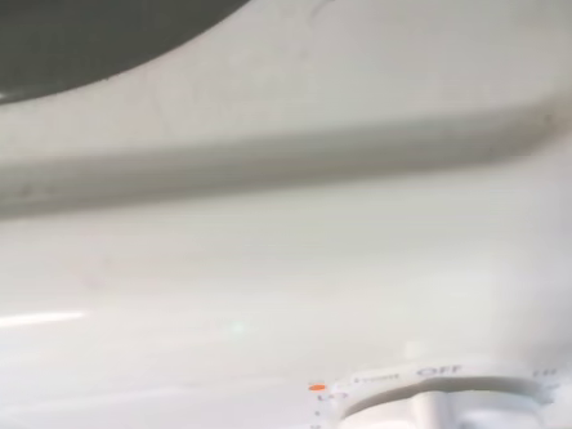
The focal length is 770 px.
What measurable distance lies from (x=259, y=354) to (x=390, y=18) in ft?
0.22

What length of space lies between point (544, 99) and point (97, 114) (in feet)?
0.27

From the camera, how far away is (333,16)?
14.4 centimetres

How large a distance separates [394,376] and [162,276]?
5.8cm

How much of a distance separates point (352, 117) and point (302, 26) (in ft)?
0.06

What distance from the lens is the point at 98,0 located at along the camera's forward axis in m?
0.14

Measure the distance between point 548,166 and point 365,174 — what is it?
1.24 inches

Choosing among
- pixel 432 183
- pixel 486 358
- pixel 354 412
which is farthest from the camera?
pixel 354 412

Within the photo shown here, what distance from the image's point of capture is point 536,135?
0.448 feet

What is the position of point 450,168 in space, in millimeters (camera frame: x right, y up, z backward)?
(29, 8, -133)

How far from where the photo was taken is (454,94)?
0.468 feet

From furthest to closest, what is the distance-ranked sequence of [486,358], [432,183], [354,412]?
[354,412] > [486,358] > [432,183]

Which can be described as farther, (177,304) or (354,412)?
(354,412)

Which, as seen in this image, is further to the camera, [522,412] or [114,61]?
[522,412]

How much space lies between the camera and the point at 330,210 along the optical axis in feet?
0.43

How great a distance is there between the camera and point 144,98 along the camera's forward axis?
5.76 inches

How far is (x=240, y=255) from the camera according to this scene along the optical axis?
133 mm

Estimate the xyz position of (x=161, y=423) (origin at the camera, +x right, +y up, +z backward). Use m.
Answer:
(-0.028, -0.048, -0.180)

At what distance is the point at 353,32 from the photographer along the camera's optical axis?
5.68 inches

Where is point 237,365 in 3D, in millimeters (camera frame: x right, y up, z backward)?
(-9, -29, -150)

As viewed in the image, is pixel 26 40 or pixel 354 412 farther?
pixel 354 412

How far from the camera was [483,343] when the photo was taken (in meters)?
0.15

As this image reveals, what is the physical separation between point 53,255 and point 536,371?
0.340ft
